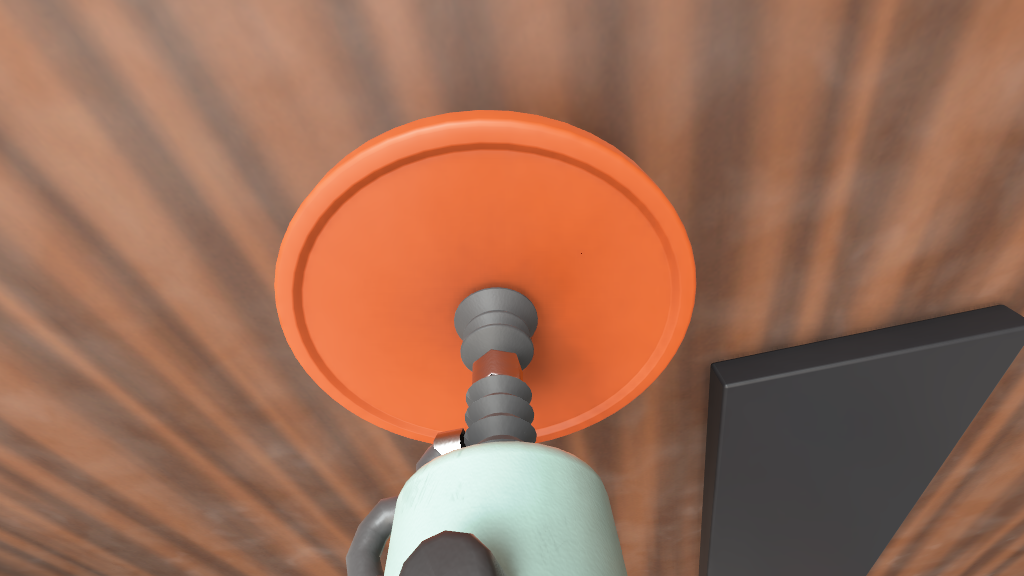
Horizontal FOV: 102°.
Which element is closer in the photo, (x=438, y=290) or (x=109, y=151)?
(x=438, y=290)

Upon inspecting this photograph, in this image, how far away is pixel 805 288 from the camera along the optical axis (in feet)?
0.664

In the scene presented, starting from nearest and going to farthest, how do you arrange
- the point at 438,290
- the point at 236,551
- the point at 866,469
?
the point at 438,290, the point at 866,469, the point at 236,551

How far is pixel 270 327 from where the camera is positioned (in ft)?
0.653

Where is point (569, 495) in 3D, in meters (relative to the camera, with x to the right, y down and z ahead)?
(0.009, 0.032, 0.064)

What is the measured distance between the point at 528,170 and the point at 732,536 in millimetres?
356

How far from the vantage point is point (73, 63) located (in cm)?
13.2

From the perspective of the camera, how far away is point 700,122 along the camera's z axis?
0.153 metres

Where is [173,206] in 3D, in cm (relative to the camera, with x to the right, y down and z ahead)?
(-13.2, -3.2, 16.1)

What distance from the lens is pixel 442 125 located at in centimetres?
9.1

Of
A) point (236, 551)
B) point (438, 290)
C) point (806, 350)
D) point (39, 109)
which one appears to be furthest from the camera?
point (236, 551)

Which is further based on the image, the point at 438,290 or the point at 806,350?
the point at 806,350

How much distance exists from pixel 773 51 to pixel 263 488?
36.4 centimetres

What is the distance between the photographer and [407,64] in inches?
5.39

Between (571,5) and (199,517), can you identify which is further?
(199,517)

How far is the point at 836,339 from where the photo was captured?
0.727 ft

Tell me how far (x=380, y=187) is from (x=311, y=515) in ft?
0.997

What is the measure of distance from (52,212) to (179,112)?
0.073 m

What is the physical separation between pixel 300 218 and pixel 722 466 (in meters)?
0.276

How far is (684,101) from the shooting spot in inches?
5.84

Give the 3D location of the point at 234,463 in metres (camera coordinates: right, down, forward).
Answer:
(-0.176, 0.111, 0.262)

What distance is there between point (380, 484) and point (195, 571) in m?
0.214

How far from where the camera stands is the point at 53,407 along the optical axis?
0.224 m
